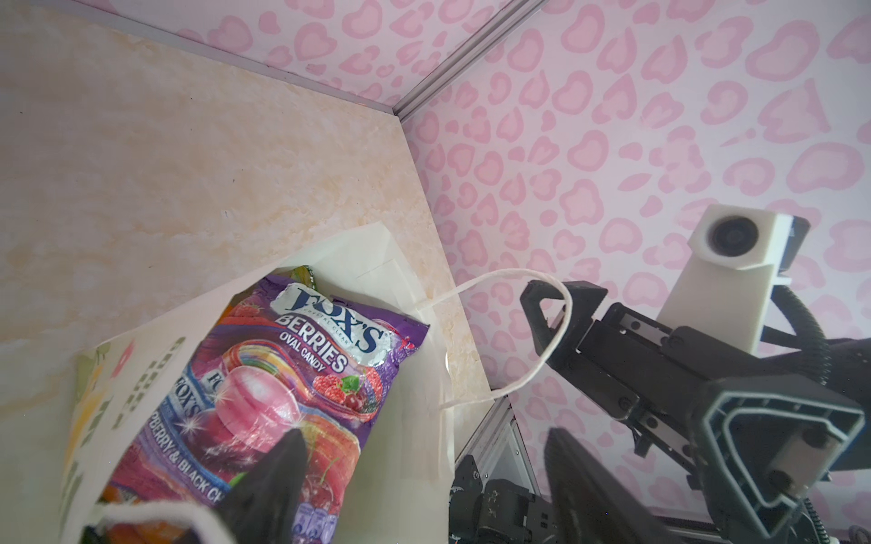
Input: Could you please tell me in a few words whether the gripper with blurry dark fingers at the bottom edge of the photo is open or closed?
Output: It is open
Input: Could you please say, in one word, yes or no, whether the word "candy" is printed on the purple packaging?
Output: Yes
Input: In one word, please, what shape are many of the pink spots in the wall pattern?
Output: Heart
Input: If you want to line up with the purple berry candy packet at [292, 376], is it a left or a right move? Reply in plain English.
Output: In this image, the purple berry candy packet at [292, 376] sits on the gripper's left.
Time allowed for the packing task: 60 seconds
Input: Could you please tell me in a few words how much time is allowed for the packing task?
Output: 60 seconds
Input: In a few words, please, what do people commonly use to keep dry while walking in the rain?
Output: An umbrella or raincoat
